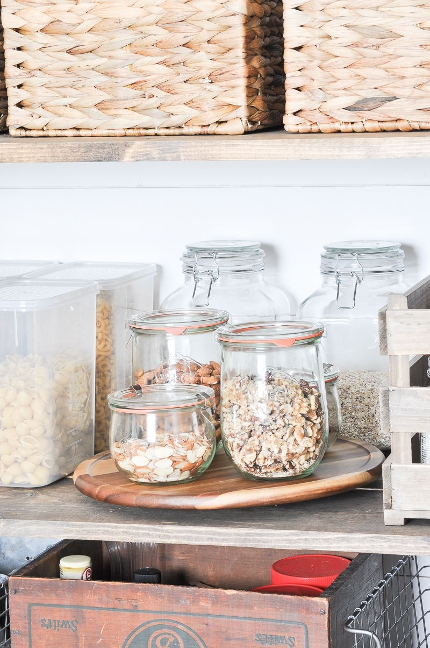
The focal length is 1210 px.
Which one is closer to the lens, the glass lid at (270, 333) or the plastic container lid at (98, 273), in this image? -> the glass lid
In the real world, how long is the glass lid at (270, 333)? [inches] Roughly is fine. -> 4 inches
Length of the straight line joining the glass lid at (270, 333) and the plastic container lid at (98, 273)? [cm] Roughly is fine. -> 29 centimetres
